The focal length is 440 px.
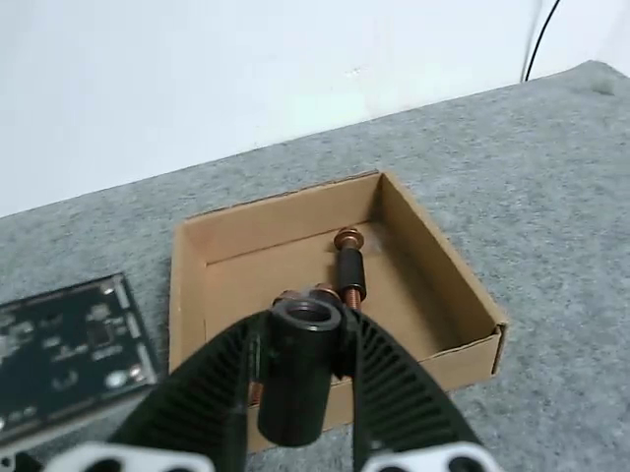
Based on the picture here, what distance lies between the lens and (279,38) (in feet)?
1.339

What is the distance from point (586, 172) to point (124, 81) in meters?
0.388

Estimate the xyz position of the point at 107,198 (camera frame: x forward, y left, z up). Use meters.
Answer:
(0.415, 0.204, 0.036)

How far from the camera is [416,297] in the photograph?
266 mm

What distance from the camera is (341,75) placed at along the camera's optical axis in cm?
44.6

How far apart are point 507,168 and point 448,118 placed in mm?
112

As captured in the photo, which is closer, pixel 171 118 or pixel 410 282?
pixel 410 282

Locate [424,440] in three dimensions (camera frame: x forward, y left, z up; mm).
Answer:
(77, -17, -35)

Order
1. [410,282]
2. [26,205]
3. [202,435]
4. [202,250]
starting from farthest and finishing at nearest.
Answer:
[26,205] > [202,250] > [410,282] > [202,435]

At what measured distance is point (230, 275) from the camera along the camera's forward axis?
1.002ft

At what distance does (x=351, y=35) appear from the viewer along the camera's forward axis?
0.427 m

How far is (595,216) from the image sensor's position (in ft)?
0.997

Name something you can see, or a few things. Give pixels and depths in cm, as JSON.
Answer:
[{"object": "black sleeve", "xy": [296, 394], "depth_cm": 11.4}, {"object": "box", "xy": [188, 266], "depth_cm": 27.2}]

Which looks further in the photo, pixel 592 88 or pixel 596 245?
pixel 592 88

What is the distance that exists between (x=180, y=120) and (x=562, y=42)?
1.389ft

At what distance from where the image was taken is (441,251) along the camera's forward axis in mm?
243

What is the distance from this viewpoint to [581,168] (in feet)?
1.153

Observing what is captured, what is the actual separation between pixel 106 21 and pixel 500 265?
35.3cm
